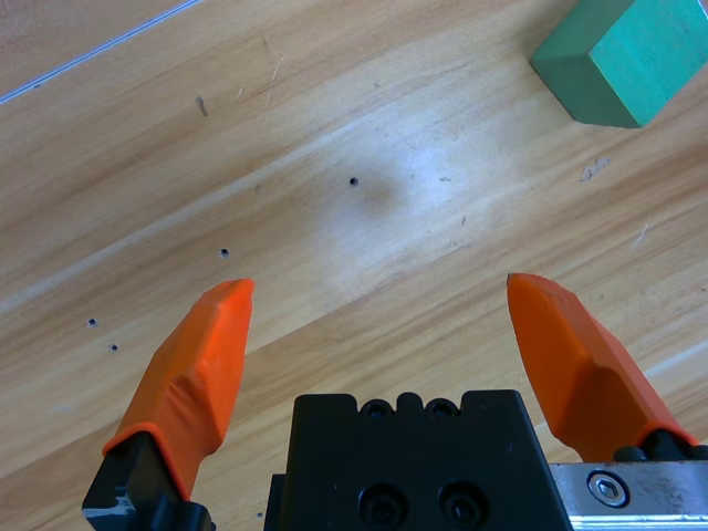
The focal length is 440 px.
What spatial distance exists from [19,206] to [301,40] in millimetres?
134

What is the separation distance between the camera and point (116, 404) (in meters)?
0.217

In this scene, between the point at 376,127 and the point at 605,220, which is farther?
the point at 605,220

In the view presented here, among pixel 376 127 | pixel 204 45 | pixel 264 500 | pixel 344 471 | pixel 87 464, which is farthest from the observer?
pixel 264 500

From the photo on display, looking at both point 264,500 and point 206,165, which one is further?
point 264,500

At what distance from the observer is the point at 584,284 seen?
0.796 feet

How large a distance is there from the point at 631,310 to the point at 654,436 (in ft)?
0.679

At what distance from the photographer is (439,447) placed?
0.069 metres

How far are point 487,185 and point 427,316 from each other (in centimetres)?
7.4

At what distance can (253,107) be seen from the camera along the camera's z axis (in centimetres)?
18.0

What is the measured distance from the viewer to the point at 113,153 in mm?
176

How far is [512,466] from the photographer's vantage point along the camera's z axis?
66 millimetres

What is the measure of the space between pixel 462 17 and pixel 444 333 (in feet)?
0.499

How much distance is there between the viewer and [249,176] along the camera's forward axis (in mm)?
189

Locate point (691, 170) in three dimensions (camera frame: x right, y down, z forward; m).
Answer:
(0.179, -0.052, 0.228)

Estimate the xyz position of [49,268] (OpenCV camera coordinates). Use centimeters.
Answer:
(-13.3, 0.0, 18.8)

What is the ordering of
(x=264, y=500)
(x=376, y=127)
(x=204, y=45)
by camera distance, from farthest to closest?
1. (x=264, y=500)
2. (x=376, y=127)
3. (x=204, y=45)

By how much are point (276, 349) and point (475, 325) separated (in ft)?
0.355

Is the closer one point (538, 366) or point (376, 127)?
point (538, 366)

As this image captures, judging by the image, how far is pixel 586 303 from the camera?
0.248 m

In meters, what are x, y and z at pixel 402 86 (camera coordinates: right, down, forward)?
(0.021, -0.079, 0.187)

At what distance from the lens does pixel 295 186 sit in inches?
7.66

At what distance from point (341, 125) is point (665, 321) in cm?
23.0
